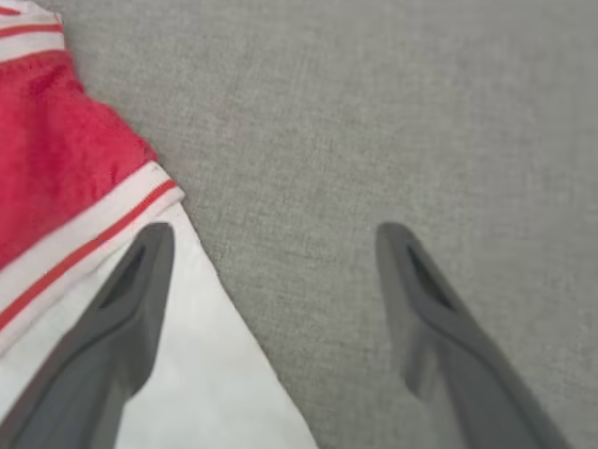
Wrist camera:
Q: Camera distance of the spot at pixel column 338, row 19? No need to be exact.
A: about 23 centimeters
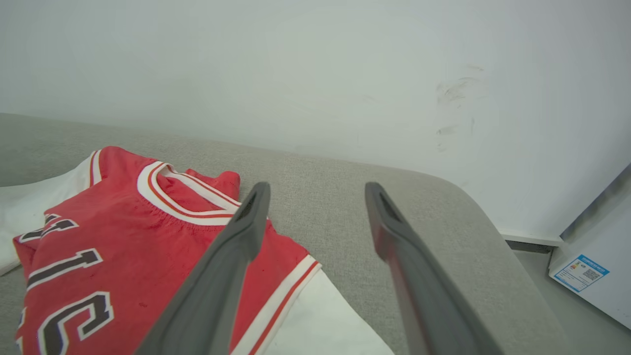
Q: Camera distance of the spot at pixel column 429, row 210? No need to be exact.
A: about 35 centimeters
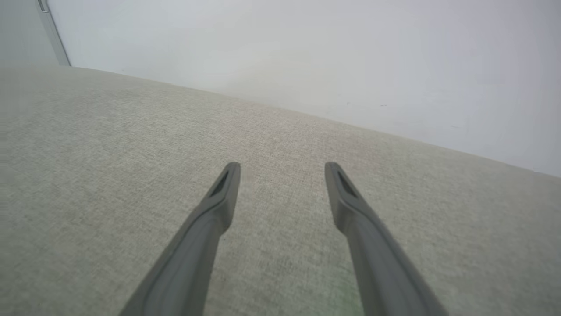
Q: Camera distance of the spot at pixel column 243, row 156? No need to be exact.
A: about 18 centimeters
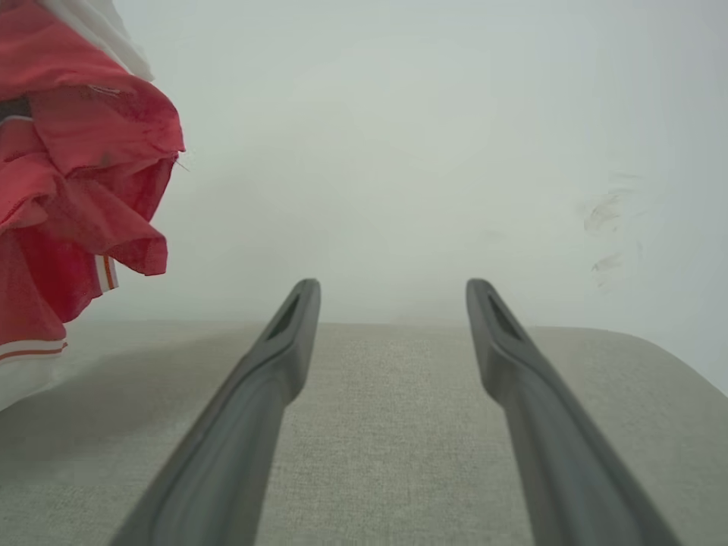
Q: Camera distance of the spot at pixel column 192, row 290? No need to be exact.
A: about 68 centimeters
